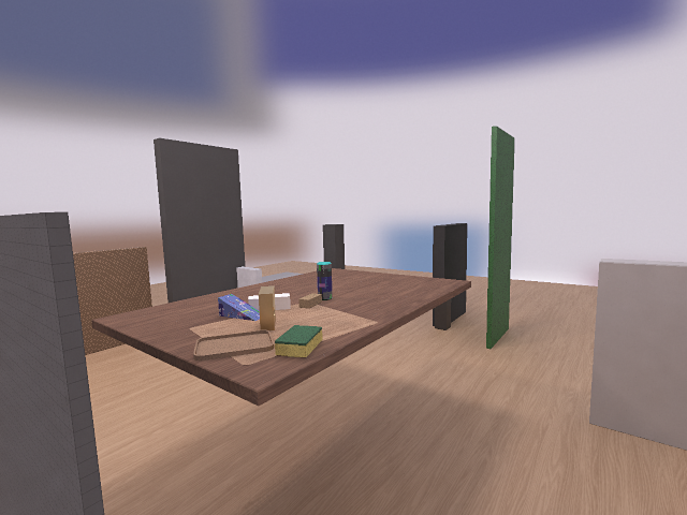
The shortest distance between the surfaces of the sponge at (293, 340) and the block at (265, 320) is 9.1 centimetres.
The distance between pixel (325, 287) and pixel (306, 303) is 12.1 centimetres.
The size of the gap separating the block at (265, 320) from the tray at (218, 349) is 2.4 centimetres.
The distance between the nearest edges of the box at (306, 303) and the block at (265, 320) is 13.7 centimetres.
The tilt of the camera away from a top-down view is 83°.
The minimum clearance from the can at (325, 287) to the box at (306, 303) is 2.4 centimetres.
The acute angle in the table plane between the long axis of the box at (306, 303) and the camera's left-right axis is 65°.
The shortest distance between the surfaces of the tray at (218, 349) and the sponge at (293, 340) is 2.1 centimetres.
